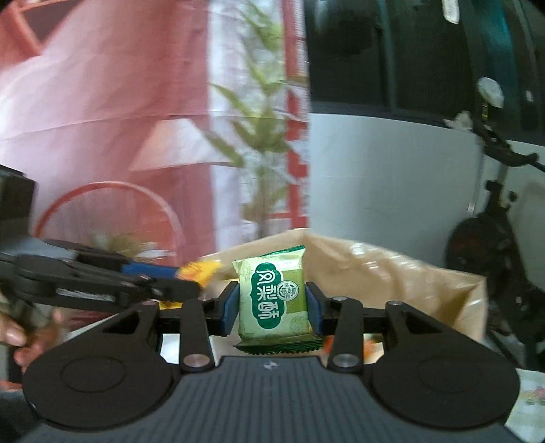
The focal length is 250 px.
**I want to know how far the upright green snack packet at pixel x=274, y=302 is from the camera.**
~12.7cm

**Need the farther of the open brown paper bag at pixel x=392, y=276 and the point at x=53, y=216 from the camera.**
the point at x=53, y=216

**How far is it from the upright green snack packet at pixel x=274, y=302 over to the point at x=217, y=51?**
~67.9cm

